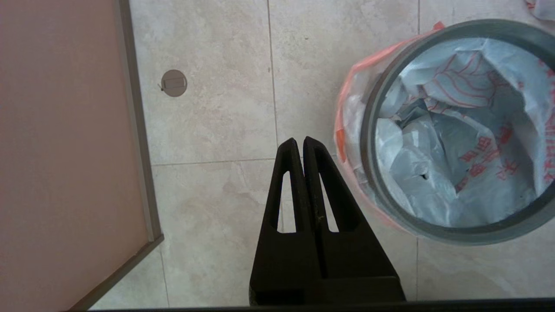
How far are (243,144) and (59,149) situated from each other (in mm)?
334

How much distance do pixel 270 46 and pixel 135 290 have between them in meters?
0.69

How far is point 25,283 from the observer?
1.203ft

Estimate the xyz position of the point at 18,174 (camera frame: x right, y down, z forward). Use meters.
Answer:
(-0.337, 0.020, 0.365)

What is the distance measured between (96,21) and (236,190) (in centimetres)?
43.0

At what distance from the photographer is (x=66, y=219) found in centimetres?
43.7

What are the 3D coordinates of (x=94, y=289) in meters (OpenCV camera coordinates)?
(-0.317, 0.226, 0.487)

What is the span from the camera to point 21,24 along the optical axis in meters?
0.39

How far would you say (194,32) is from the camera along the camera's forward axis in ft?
2.03

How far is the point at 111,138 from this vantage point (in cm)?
55.1

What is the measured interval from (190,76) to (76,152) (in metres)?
0.28

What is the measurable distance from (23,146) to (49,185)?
0.07m

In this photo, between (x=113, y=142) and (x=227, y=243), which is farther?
(x=227, y=243)

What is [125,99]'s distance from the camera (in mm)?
601

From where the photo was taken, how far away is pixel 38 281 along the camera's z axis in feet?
1.26

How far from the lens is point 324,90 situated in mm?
611

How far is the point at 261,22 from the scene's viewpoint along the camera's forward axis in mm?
605

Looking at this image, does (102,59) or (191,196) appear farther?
(191,196)

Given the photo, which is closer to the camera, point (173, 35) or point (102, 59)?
point (102, 59)

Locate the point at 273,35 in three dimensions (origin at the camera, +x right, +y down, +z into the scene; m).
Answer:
(-0.007, -0.267, 0.607)

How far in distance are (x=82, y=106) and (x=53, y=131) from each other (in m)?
0.08
